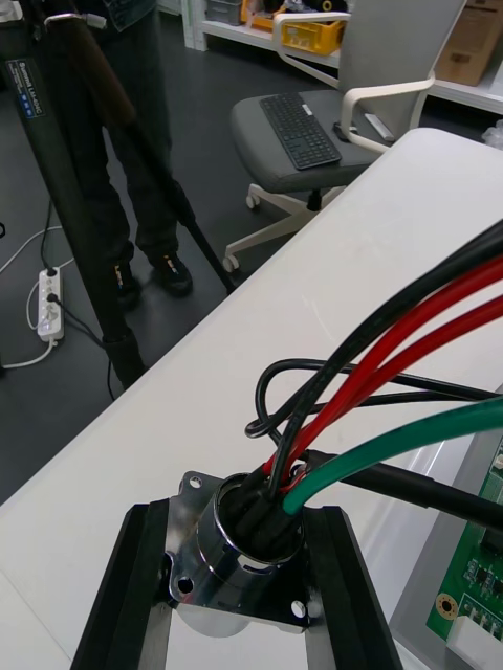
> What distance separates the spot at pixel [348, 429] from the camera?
The camera is 15.3 inches from the spot at pixel [348, 429].
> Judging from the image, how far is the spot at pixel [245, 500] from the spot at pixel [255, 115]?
It's about 52.3 inches.
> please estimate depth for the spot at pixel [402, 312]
2.6 inches from the camera.
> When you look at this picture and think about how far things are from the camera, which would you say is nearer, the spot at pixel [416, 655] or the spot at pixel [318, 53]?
The spot at pixel [416, 655] is the nearer one.
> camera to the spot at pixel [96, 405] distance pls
About 47.5 inches.
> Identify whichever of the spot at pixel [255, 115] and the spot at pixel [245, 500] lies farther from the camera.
The farther one is the spot at pixel [255, 115].
